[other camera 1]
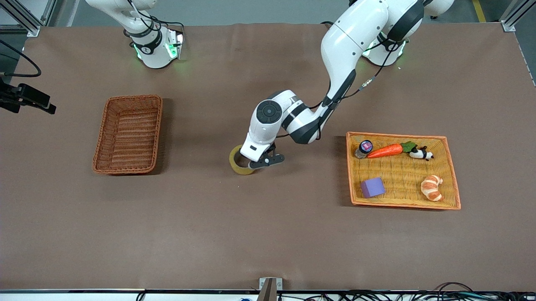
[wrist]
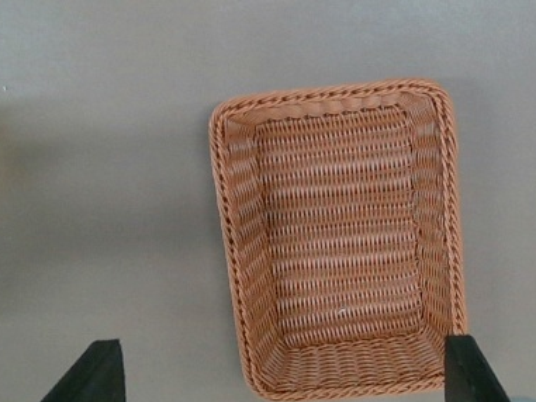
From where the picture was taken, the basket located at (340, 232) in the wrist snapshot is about 62.0 cm away.
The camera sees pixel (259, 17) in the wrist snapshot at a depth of 56.8 cm.
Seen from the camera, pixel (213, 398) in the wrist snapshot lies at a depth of 70.3 cm.
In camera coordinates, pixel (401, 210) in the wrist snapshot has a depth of 60.3 cm.
